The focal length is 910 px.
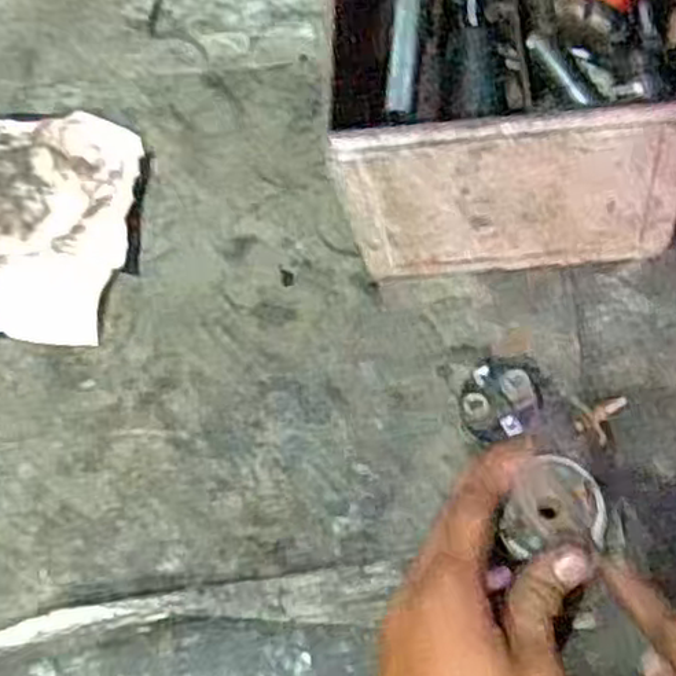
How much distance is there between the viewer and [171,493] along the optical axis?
0.56m

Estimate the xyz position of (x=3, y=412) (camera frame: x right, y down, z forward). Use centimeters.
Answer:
(-19.8, 4.3, 59.9)

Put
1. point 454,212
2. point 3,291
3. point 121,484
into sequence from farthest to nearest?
point 3,291 → point 121,484 → point 454,212

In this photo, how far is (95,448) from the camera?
579 mm

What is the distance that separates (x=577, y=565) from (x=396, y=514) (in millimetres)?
141

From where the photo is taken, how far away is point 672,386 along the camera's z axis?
1.671 feet

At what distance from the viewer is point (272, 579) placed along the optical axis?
520mm

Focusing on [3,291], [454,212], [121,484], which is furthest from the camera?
[3,291]

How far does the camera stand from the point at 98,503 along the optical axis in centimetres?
56.6

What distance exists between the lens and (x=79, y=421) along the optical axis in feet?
1.93

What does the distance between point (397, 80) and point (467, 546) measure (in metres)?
0.28

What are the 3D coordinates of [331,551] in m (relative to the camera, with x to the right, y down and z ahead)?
(-0.001, 0.115, 0.517)

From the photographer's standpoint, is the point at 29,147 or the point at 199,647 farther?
the point at 29,147

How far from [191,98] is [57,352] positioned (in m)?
0.20

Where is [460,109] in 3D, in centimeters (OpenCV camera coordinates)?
(7.9, -14.7, 57.1)

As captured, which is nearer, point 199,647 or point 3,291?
point 199,647

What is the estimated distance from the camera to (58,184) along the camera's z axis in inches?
25.43

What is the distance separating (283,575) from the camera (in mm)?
518

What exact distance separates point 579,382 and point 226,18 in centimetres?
39.1

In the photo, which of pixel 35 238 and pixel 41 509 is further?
pixel 35 238

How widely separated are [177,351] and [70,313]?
0.08 metres

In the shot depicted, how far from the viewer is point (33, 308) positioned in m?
0.62

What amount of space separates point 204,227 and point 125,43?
0.597 ft
